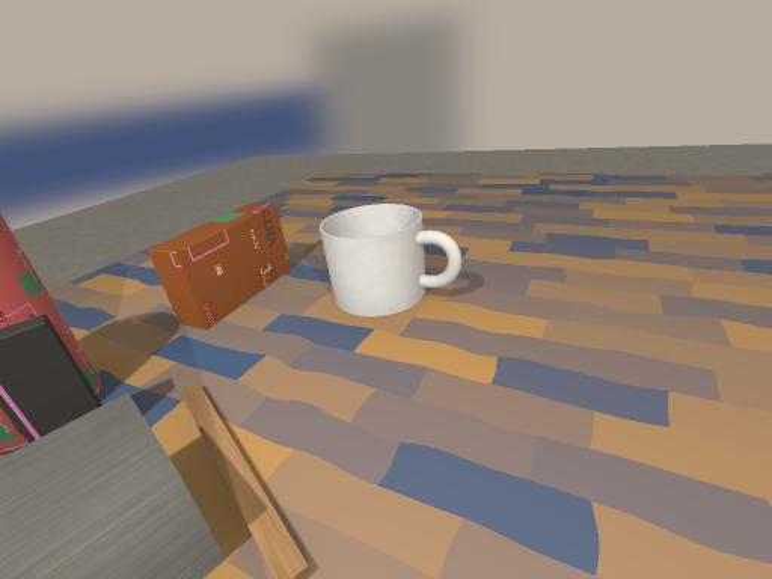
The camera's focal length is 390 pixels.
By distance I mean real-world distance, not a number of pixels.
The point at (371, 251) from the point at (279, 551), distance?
approx. 17.5 cm
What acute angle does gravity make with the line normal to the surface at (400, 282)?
approx. 89 deg
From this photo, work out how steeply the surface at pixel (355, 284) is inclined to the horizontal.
approx. 89 deg
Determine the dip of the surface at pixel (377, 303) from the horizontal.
approx. 89 deg
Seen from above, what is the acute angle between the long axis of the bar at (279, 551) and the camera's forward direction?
approx. 36 deg
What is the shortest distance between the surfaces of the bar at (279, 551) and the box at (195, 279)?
approx. 7.1 cm
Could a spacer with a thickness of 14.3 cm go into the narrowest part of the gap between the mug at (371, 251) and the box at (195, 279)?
no
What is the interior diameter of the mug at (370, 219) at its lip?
approx. 7.4 cm
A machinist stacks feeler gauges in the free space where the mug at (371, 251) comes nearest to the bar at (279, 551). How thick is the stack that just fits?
approx. 11.2 cm
